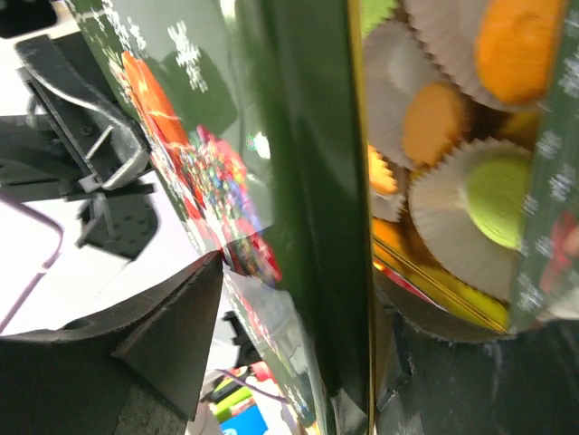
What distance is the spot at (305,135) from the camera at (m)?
approximately 0.072m
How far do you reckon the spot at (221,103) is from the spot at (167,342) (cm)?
approximately 6.0cm
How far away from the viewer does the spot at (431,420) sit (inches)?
approximately 2.5in
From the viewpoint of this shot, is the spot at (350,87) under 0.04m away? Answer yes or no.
no
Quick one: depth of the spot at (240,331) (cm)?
approximately 54.8cm
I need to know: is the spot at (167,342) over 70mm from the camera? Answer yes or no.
yes
